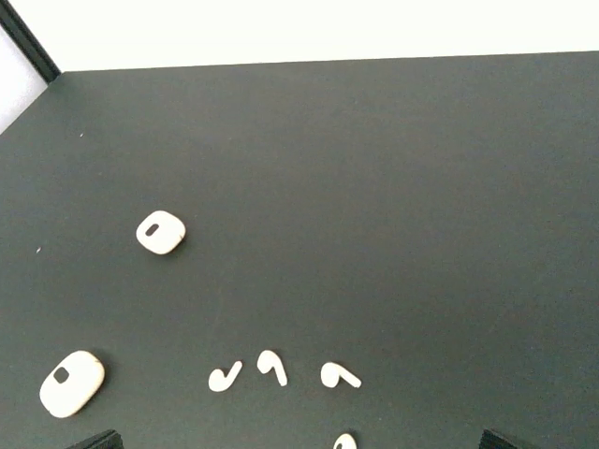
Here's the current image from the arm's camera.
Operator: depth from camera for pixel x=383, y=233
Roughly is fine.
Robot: around 40 cm
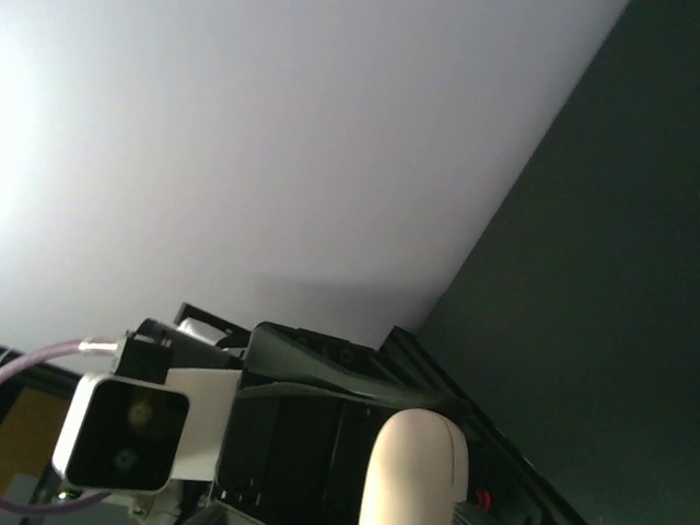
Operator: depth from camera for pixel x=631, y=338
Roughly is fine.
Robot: around 46 cm
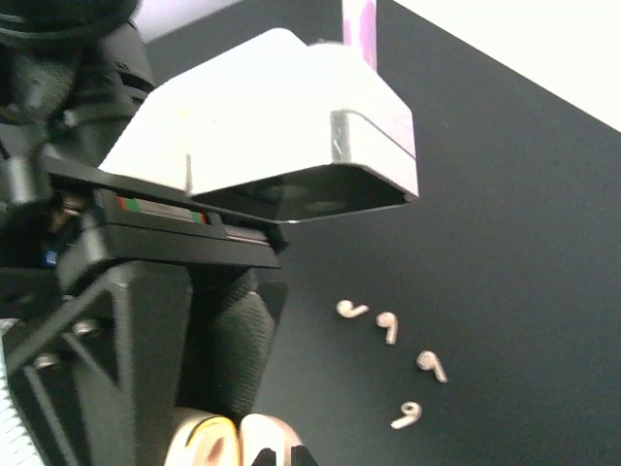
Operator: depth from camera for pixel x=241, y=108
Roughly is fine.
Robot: around 8 cm
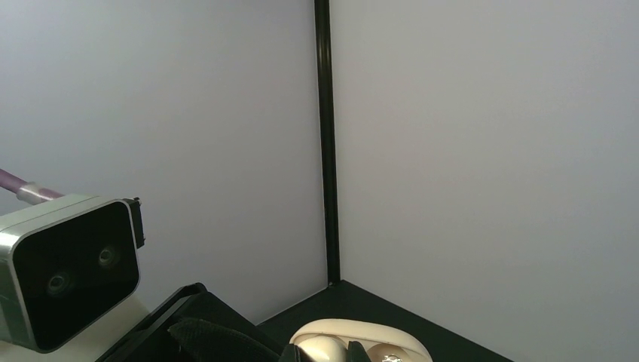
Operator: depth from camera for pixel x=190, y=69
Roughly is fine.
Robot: around 65 cm
